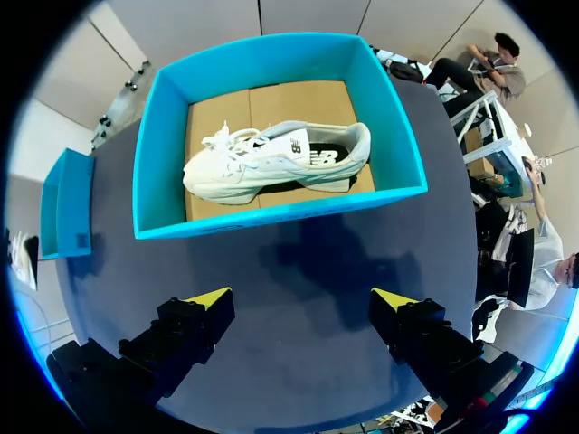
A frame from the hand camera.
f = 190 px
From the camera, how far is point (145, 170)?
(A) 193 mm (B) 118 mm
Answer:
(A)
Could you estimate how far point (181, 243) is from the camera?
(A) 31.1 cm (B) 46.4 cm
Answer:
(A)
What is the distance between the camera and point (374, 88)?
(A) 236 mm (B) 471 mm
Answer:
(A)
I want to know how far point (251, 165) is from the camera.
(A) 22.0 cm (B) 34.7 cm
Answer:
(A)
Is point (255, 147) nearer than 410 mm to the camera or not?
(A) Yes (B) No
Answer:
(A)
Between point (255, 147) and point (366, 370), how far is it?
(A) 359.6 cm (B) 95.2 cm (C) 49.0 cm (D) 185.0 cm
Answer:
(C)
